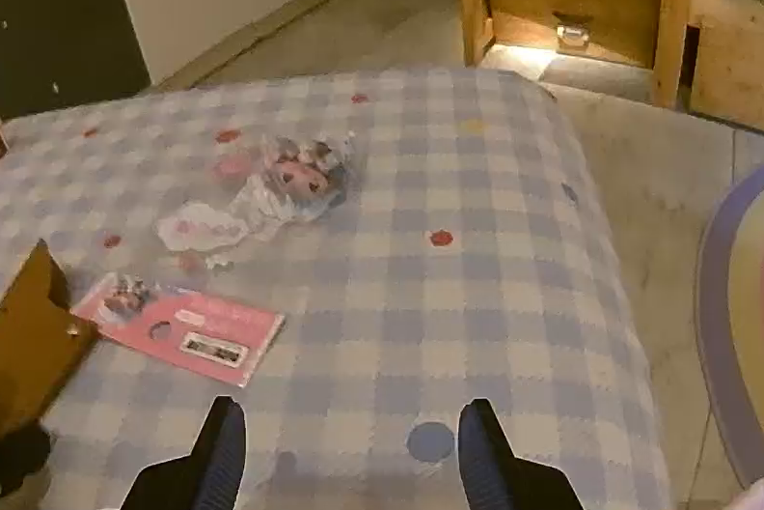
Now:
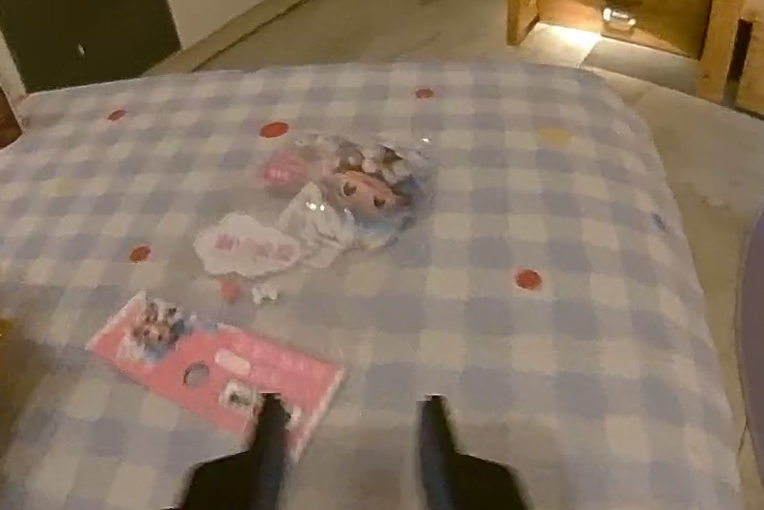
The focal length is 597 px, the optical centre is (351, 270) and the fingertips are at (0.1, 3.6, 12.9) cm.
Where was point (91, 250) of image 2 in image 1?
[70, 242]
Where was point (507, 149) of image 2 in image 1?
[430, 138]
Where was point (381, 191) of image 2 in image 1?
[315, 177]
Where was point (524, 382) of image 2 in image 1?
[436, 318]
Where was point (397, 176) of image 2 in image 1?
[329, 164]
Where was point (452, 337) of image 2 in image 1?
[375, 286]
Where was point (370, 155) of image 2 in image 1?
[305, 148]
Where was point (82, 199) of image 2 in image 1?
[61, 202]
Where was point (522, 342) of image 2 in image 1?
[434, 287]
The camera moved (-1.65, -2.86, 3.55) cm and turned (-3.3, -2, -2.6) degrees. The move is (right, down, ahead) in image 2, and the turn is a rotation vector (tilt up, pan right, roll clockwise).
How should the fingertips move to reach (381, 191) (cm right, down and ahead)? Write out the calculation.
In image 1: (315, 177)
Lens distortion: small
With the camera's turn undone = (315, 177) rotated by (3.3, 2, 2.6) degrees = (341, 140)
Parallax in y = 140 − 191 = -51 px
Pixels from centre = 140 − 270 = -130 px
Depth = (focal length × move down − pixels from centre × move ahead) / parallax = (597 × (-2.86) − (-130) × 3.55) / (-51) = (-1707.42 − (-461.5)) / (-51) = -1245.92 / (-51) = 24.4 cm
Right of the camera = (x − centre x) × depth / focal length = (381 − 351) × 24.4 / 597 = 1.2 cm
Down from the camera = (y − centre y) × depth / focal length = (191 − 270) × 24.4 / 597 = -3.2 cm
Offset = (right, down, depth) − fingertips = (1.2, -3.2, 24.4) − (0.1, 3.6, 12.9) = (1.1, -6.8, 11.5) cm
Is that point where the fingertips would close? no
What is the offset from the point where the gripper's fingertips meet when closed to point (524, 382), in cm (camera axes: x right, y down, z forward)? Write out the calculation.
In image 1: (436, 318)
Lens distortion: small
With the camera's turn undone = (436, 318) rotated by (3.3, 2, 2.6) degrees = (456, 288)
Parallax in y = 288 − 382 = -94 px
Pixels from centre = 288 − 270 = 18 px
Depth = (focal length × move down − pixels from centre × move ahead) / parallax = (597 × (-2.86) − 18 × 3.55) / (-94) = (-1707.42 − 63.9) / (-94) = -1771.32 / (-94) = 18.8 cm
Right of the camera ≈ 5.7 cm
Down from the camera ≈ 3.7 cm
Offset = (right, down, depth) − fingertips = (5.7, 3.7, 18.8) − (0.1, 3.6, 12.9) = (5.6, 0.1, 5.9) cm
Is that point where the fingertips would close? no
